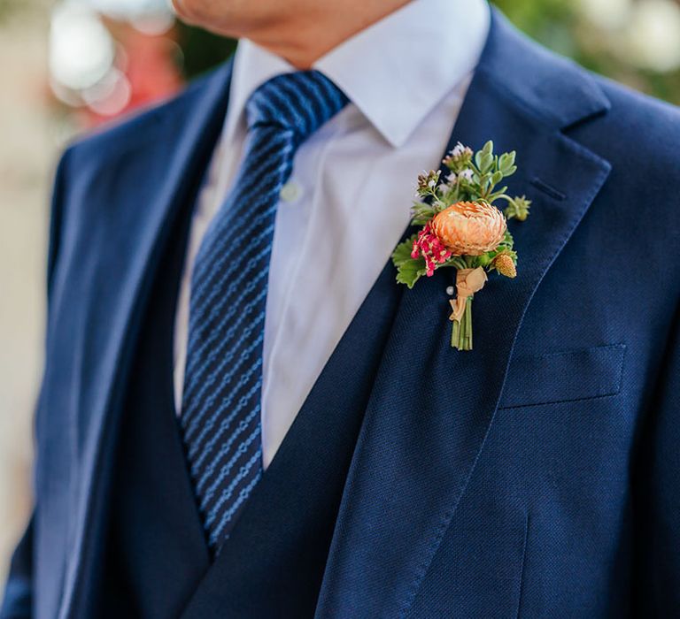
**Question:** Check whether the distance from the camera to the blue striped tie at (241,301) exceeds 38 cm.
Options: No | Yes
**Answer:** Yes

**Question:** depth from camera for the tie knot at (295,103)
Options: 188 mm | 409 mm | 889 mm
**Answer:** 889 mm

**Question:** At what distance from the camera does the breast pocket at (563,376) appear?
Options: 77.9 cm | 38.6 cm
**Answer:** 77.9 cm

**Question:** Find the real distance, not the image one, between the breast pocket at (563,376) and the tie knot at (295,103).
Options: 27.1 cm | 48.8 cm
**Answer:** 27.1 cm

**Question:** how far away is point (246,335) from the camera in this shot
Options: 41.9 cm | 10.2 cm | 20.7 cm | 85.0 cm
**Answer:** 85.0 cm

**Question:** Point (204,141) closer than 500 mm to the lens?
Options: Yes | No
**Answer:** No

